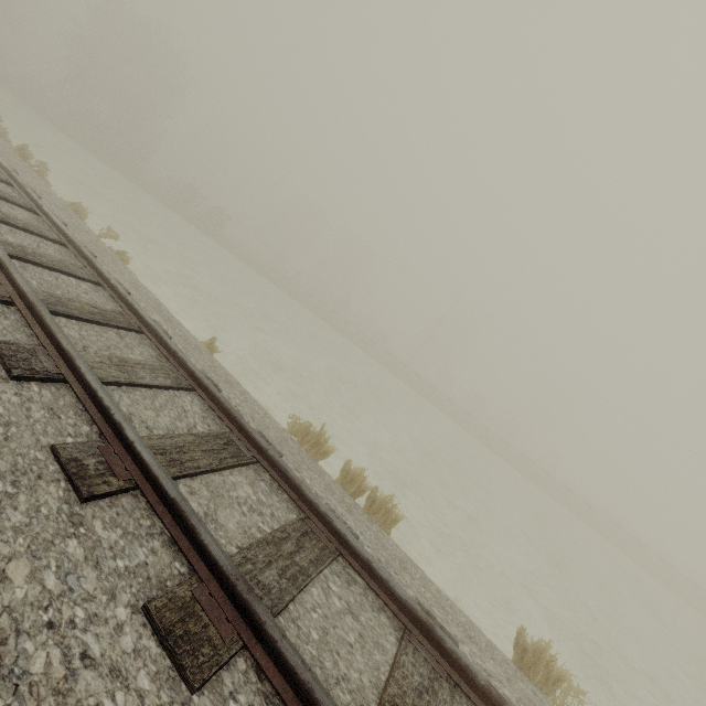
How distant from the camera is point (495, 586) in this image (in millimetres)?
8727

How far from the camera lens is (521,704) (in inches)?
138

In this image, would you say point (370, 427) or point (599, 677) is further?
point (370, 427)

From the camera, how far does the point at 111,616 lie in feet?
6.59

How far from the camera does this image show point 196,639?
2.12 m

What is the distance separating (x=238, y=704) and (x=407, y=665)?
1.58 m

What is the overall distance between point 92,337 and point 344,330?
31.2m

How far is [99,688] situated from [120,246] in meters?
15.7

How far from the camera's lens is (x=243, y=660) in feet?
7.33

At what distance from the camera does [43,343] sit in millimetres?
3578

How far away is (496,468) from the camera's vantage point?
81.5 ft

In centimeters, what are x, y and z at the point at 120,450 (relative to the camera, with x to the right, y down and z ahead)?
(-197, 83, 299)

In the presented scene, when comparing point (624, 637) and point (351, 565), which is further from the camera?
point (624, 637)

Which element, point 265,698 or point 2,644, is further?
point 265,698

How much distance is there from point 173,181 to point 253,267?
2057cm

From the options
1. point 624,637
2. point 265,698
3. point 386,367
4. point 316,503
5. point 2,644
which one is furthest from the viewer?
point 386,367

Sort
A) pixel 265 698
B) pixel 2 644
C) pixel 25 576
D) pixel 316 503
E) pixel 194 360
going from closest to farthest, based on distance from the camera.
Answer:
pixel 2 644 → pixel 25 576 → pixel 265 698 → pixel 316 503 → pixel 194 360

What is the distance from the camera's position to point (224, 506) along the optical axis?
3.30m
